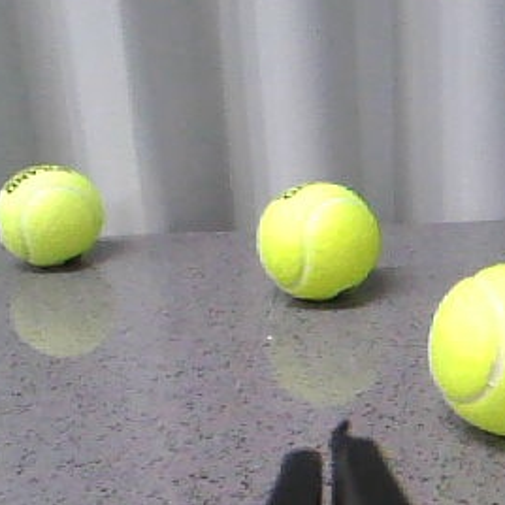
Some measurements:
gripper aperture needed for the Wilson tennis ball at x=48, y=213 in centimeters?
Answer:
Close to 6.7 centimeters.
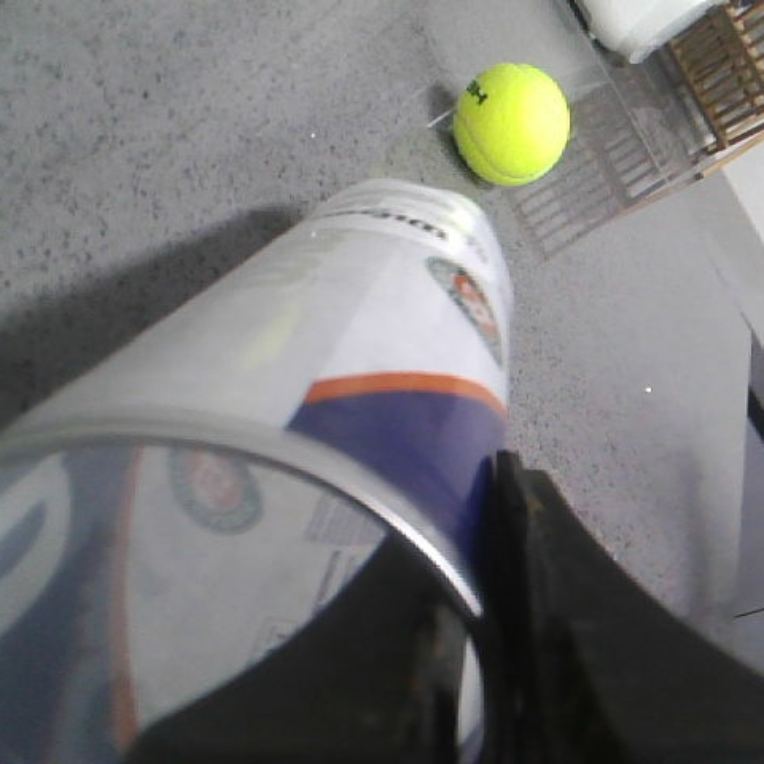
gripper aperture needed for the yellow ball in centimeters?
Answer:
Close to 6.5 centimeters.
